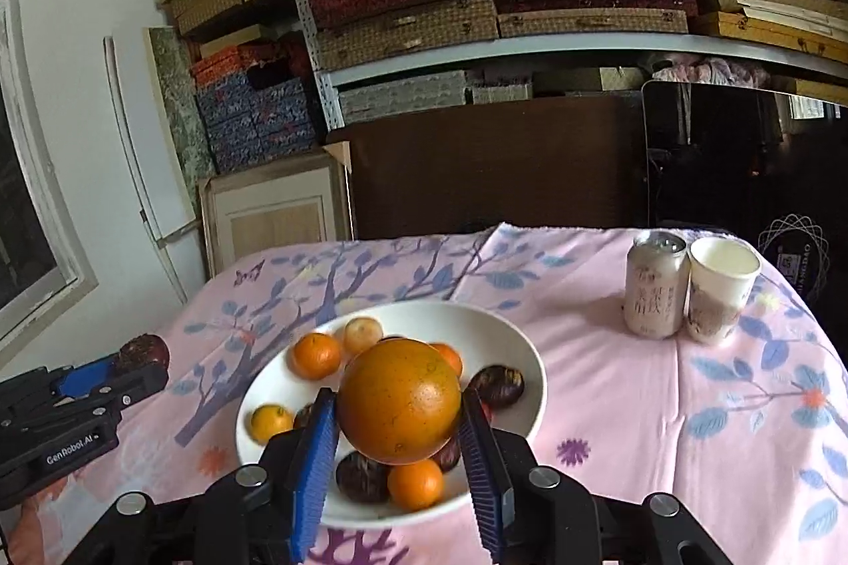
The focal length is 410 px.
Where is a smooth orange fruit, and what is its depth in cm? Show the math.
Pixel: (398, 396)
Edge pixels: (399, 338), (399, 464)
Span in pixels = 464 - 338 = 126 px
True span ≈ 3.6 cm
Depth = focal length * true span / span in pixels = 410 * 3.6 / 126 = 11.7 cm
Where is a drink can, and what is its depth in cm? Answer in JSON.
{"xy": [657, 261], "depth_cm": 30.9}
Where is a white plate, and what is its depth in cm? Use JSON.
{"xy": [483, 337], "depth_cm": 37.6}
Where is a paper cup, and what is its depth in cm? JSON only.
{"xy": [709, 285], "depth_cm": 28.1}
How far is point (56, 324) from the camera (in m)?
0.960
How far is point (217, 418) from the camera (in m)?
0.376
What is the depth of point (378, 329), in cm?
40.3
